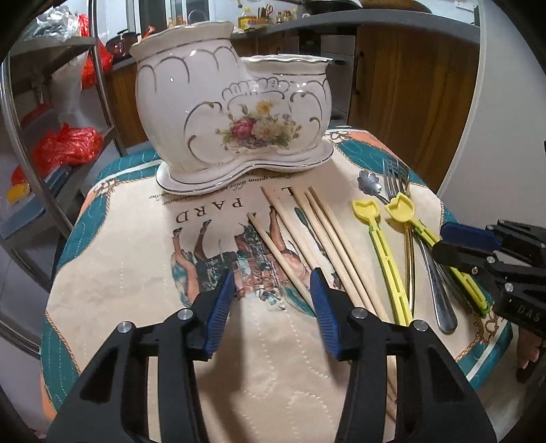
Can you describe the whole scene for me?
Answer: A table with a printed cover holds a large white ceramic container decorated with flowers, with chopsticks and other utensils laid out in front of it. Black gripper fingers reach in from the bottom of the view. Behind the table are a metal rack with red plastic bags and a wooden cabinet with a dark countertop.
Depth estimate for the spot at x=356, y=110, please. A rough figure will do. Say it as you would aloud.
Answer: five hundred fifty-two millimetres
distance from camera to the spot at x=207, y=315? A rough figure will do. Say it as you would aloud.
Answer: eighty millimetres
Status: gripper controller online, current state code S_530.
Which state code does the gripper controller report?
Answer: The gripper controller reports state code S_530.
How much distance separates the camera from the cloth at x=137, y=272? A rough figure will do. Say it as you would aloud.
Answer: one hundred thirty-four millimetres
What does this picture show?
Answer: It shows a robot gripper's view of a table with chopsticks, other utensils and a flowered white ceramic container in a kitchen-like room.
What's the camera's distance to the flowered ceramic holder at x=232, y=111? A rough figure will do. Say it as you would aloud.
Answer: one hundred thirty-six millimetres
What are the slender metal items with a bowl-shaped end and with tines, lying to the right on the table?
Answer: They are a spoon and a fork.
